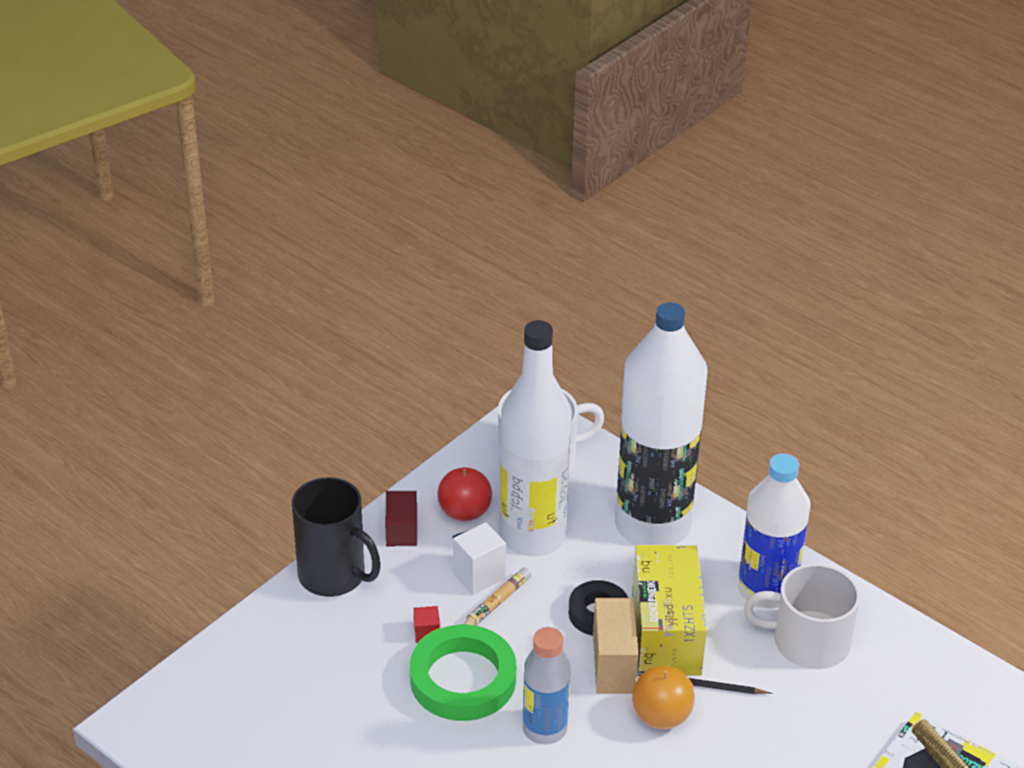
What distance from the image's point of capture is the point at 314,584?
2216 mm

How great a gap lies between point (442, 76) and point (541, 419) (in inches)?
77.17

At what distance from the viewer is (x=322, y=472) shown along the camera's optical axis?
10.641ft

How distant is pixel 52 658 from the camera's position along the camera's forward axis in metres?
2.94

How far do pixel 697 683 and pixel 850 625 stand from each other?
0.17 meters

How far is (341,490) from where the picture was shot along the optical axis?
7.261 ft

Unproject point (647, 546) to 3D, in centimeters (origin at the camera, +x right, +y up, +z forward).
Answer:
(14.6, -17.6, 218.7)

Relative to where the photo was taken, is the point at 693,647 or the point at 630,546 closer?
the point at 693,647

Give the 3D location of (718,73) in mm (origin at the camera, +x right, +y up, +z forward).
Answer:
(405, 610, 3972)

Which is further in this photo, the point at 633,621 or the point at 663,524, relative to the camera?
the point at 663,524

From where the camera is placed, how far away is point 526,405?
2144mm

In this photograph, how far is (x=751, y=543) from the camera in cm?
217.3

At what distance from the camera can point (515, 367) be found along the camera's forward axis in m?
3.44

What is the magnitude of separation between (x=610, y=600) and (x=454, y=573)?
0.656 feet

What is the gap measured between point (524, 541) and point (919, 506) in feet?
3.72

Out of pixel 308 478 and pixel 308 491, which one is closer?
pixel 308 491

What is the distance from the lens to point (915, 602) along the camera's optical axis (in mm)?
3049
